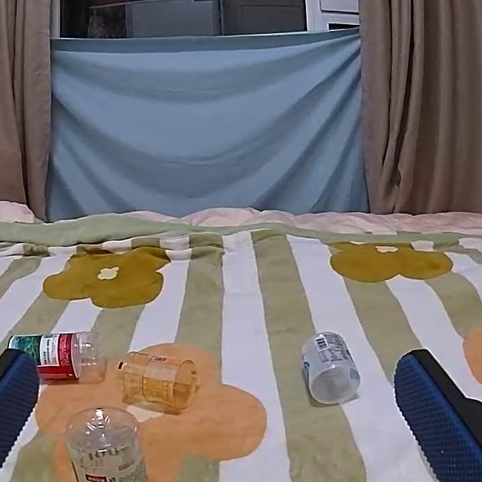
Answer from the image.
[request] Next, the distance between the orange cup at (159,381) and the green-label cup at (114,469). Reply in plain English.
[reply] Straight-line distance, the orange cup at (159,381) to the green-label cup at (114,469): 7.3 inches.
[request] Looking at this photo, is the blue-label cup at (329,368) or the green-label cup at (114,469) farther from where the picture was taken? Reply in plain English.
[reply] Depth comparison of the blue-label cup at (329,368) and the green-label cup at (114,469): the farther is the blue-label cup.
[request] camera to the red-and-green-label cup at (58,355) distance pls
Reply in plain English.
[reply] In camera coordinates, the red-and-green-label cup at (58,355) has a depth of 20.1 inches.
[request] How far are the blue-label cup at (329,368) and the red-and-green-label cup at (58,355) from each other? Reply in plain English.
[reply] Going straight from the blue-label cup at (329,368) to the red-and-green-label cup at (58,355) covers 13.3 inches.
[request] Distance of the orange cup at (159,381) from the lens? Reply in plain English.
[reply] The camera's distance to the orange cup at (159,381) comes out to 18.4 inches.
